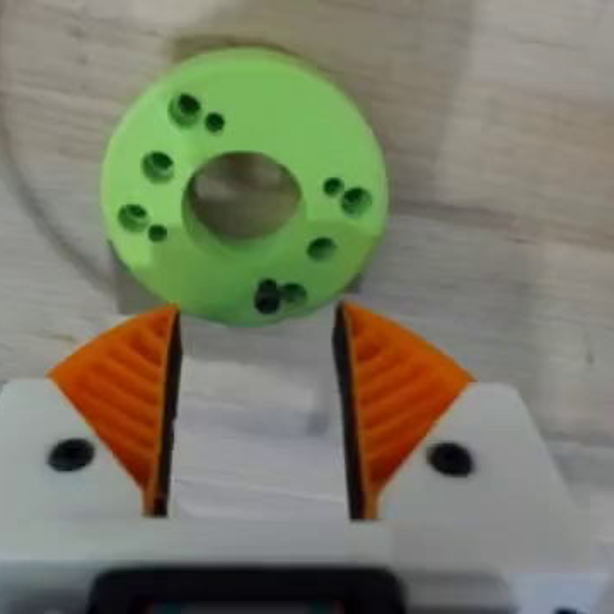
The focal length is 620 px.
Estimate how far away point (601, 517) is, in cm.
28.9
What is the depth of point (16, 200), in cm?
21.4
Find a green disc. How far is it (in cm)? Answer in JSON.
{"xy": [241, 101], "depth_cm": 17.4}
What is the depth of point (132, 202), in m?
0.19
